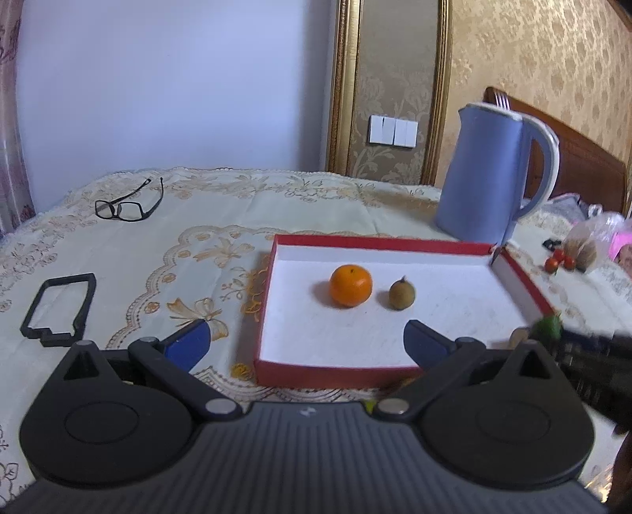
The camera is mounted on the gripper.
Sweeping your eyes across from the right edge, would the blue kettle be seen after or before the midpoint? Before
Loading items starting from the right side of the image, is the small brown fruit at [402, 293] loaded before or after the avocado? After
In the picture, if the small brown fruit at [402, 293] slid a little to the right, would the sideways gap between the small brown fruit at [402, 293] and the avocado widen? No
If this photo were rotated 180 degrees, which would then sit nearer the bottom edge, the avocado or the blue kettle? The blue kettle
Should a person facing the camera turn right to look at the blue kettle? No
